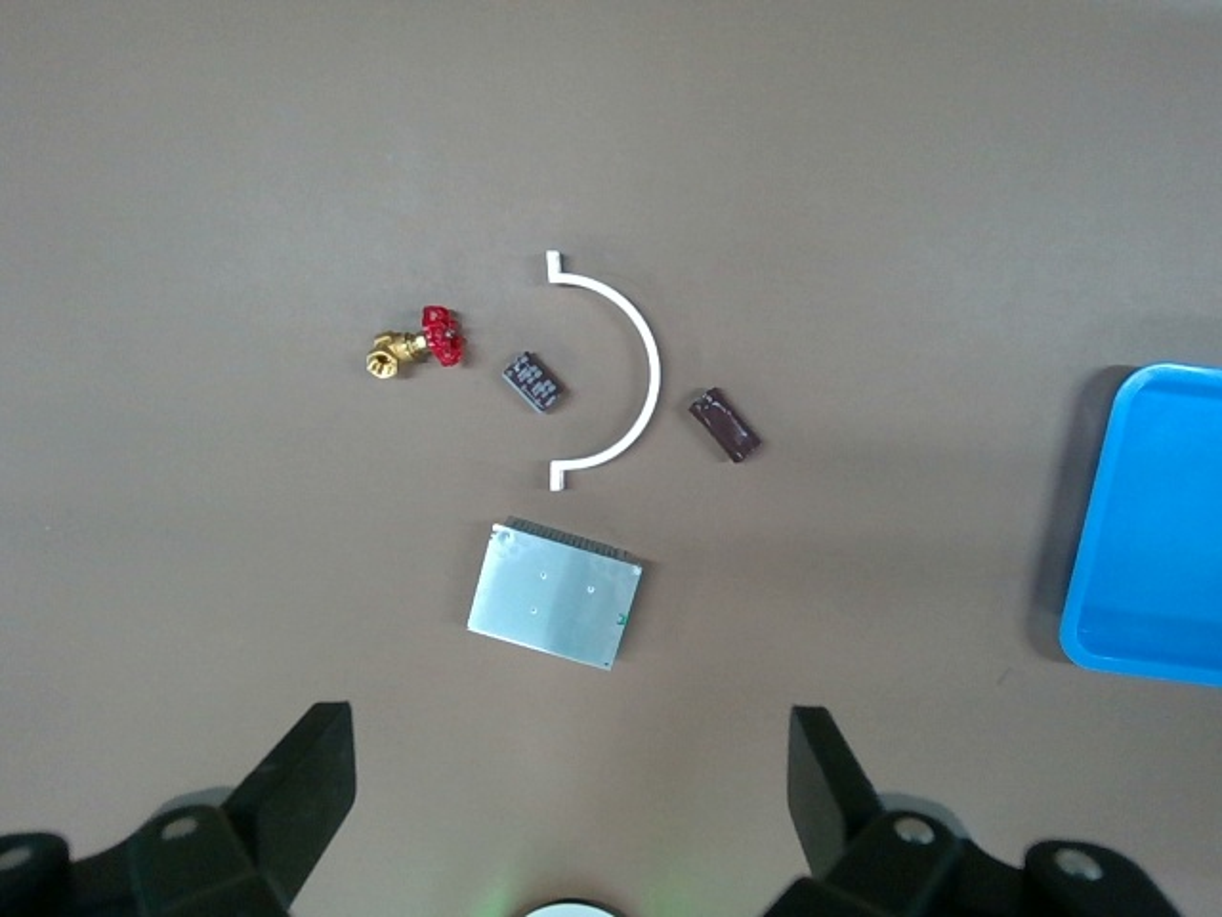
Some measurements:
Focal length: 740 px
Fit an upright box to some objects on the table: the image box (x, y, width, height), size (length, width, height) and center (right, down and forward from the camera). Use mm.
brass valve: [367, 306, 97, 74], [78, 48, 46], [-163, -95, 615] mm
black electronic component: [689, 388, 73, 76], [63, 29, 16], [97, -29, 628] mm

